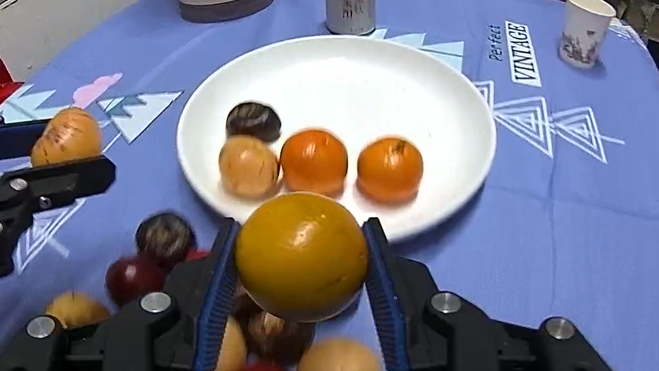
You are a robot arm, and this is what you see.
When the round orange fruit at <391, 166> is the comparison point, does the white plate at <363, 89> sit closer to the camera or farther from it? Answer: Farther
The plain orange-yellow fruit at <299, 249> is the target. Does the white plate at <363, 89> need to go farther from the camera or closer to it to reach it? Answer with one word. Answer: Closer
Say whether the white plate at <363, 89> appears up or down from the plain orange-yellow fruit at <299, 249> in the image. Answer: Up
